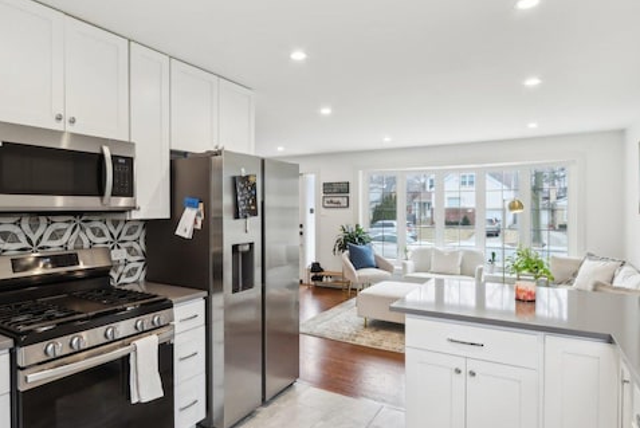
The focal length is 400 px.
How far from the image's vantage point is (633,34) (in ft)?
7.79

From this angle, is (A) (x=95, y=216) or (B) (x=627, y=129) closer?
(A) (x=95, y=216)

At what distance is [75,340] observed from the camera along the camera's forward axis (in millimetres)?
1693

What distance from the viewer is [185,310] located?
92.0 inches

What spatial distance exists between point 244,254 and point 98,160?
106cm

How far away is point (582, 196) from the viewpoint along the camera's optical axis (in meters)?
5.62

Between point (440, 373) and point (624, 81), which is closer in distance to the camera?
point (440, 373)

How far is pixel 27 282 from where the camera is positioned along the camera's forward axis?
2.06m

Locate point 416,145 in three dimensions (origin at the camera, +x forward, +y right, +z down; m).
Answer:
(6.55, 1.53, -1.10)

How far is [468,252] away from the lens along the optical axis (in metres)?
6.30

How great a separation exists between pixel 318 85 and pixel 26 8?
2.00 meters

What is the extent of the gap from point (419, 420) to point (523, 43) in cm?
224

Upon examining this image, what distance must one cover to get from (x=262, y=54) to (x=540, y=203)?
5072 mm

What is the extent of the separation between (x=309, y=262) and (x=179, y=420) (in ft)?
18.8

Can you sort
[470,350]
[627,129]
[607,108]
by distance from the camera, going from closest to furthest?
[470,350] < [607,108] < [627,129]

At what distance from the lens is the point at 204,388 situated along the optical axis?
2495 mm

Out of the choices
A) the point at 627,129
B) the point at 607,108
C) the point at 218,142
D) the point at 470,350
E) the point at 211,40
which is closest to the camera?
the point at 470,350

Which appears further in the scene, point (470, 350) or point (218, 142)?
point (218, 142)

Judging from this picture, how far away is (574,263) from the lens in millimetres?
5302

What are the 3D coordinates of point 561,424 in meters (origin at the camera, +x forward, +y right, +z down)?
(1.82, 1.04, 0.91)

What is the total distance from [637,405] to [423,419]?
37.2 inches

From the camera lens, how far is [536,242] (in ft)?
20.0

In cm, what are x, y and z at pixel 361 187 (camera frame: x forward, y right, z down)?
(737, 74, -49)
